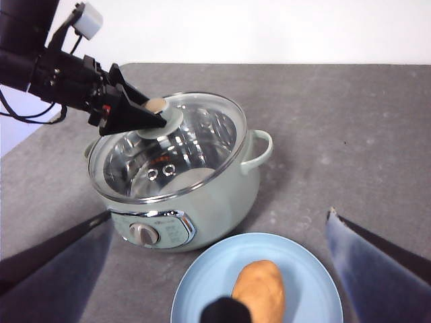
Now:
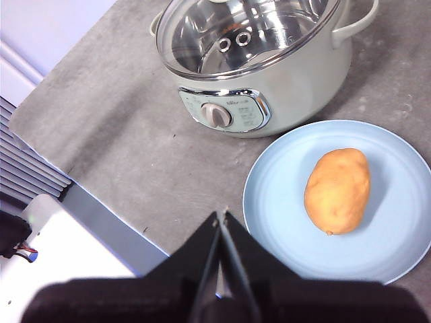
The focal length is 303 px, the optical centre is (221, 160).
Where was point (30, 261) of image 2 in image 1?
out of view
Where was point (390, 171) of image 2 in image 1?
[300, 279]
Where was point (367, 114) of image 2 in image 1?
[277, 226]
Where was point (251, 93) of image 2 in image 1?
[177, 213]
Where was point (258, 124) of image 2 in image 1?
[185, 240]
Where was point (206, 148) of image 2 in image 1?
[134, 265]
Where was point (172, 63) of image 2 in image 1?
[103, 187]
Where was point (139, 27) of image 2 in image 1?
[70, 145]
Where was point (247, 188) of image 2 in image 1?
[175, 306]
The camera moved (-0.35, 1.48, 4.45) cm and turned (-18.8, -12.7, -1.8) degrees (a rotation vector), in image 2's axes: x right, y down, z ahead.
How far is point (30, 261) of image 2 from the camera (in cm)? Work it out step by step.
In image 1: out of view, so can't triangulate
Estimated depth ≈ 47.1 cm
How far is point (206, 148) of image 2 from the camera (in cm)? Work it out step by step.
In image 1: (134, 265)
Lens distortion: small
Corrected for the turn = (134, 265) rotated by (18.8, 12.7, 1.8) degrees = (205, 158)
Disparity in y = 158 − 148 = 10 px
Pixels from centre = 158 − 160 = -2 px
Depth = (focal length × move down − pixels from centre × move ahead) ÷ disparity = (303 × 1.48 − (-2) × 4.45) ÷ 10 = (448.44 − (-8.9)) ÷ 10 = 457.34 ÷ 10 = 45.7 cm
